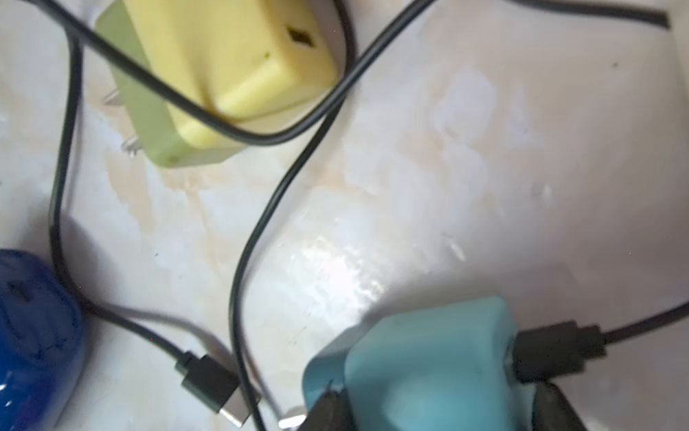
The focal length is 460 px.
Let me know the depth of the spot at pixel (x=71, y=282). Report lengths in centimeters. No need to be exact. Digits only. 19
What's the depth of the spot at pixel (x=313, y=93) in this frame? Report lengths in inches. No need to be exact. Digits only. 4
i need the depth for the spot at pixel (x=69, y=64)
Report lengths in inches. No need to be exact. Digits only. 7
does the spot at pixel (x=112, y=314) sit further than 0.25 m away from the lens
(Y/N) N.
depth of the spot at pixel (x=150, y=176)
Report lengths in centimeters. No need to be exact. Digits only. 16
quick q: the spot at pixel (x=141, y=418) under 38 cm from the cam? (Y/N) Y.
